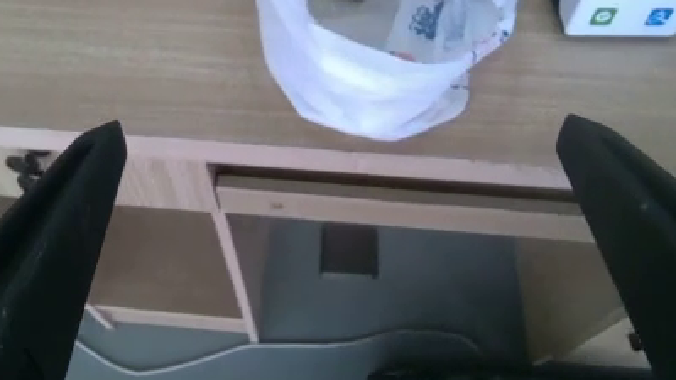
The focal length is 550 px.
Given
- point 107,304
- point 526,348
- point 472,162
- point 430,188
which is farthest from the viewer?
point 526,348

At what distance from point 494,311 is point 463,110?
0.746 metres

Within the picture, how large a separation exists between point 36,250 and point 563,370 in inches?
42.28

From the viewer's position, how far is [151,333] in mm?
1020

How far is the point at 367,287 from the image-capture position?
1099 mm

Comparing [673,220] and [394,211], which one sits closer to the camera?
[673,220]

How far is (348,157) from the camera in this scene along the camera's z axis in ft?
1.337

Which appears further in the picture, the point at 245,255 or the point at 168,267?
the point at 168,267

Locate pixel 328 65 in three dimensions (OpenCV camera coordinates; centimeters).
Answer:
(-0.7, -7.5, 33.8)

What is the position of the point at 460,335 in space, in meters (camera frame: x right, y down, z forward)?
(0.216, 0.264, 1.066)

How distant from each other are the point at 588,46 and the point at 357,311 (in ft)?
2.329

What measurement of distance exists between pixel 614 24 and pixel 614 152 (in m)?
0.405

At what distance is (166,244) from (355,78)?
2.373 feet

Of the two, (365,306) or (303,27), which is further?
(365,306)

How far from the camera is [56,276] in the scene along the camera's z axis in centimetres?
9.0

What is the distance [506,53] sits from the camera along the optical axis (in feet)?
1.538

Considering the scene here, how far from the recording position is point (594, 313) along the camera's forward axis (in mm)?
818

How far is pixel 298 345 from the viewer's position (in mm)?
1032

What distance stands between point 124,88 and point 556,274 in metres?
0.771

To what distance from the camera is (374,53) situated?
0.329 m

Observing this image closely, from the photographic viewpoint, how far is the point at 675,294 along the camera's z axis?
0.313 ft

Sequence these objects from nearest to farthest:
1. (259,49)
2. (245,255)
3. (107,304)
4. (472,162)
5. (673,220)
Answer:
(673,220)
(472,162)
(259,49)
(245,255)
(107,304)

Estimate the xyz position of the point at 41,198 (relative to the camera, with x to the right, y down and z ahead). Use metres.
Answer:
(-0.054, 0.002, 0.097)
